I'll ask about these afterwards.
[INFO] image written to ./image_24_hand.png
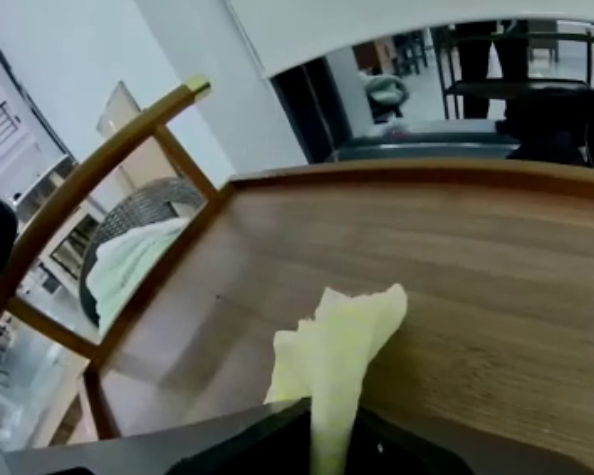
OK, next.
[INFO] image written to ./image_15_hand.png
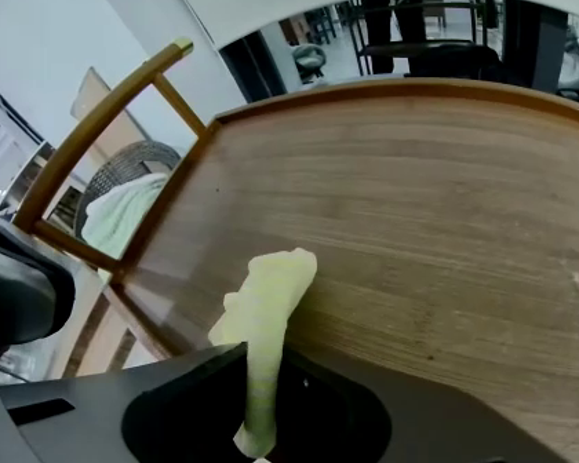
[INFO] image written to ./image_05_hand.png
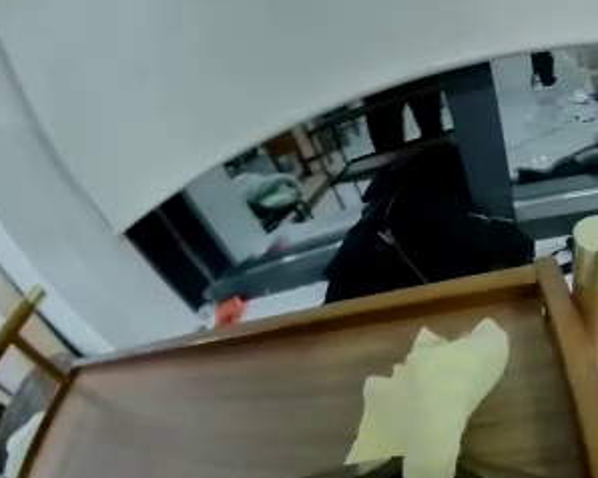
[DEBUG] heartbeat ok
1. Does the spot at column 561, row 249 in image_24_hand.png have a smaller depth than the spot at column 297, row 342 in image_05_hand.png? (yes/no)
yes
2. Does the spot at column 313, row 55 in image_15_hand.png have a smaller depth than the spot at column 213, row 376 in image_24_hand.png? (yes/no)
no
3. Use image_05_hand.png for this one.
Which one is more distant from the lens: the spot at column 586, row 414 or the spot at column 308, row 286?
the spot at column 308, row 286
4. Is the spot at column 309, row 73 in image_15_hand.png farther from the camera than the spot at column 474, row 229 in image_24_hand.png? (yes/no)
yes
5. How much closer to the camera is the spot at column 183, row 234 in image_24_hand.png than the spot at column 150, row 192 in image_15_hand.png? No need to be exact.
291 mm
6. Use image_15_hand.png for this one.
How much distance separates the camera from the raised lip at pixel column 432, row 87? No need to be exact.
158 mm
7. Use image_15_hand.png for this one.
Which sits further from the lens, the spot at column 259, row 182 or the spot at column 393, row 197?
the spot at column 259, row 182
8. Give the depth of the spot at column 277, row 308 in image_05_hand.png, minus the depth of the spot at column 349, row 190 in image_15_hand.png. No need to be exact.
661 mm
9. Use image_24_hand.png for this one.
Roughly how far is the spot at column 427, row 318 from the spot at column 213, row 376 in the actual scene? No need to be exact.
129 mm
